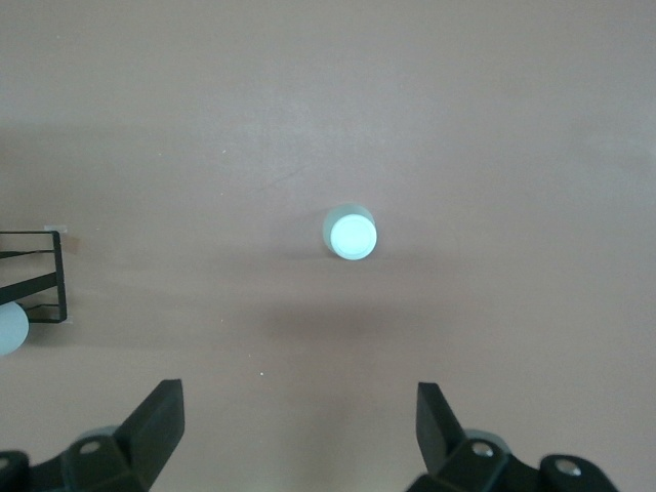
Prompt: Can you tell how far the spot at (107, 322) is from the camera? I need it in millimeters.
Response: 574 millimeters

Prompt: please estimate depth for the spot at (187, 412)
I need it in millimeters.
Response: 597 millimeters

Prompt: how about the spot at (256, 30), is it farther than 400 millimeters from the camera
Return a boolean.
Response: true

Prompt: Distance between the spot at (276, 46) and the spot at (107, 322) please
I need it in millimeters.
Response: 456 millimeters

